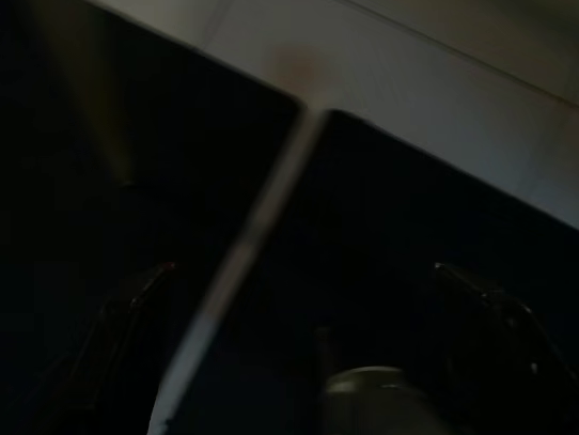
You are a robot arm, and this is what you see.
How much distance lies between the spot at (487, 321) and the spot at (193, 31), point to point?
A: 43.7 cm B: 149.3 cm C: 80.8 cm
A
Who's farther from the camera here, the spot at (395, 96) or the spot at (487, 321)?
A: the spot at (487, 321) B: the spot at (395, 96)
B
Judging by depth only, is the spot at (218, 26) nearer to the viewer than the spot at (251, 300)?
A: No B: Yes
A
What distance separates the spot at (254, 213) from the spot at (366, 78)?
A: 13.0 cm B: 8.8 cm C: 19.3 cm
C
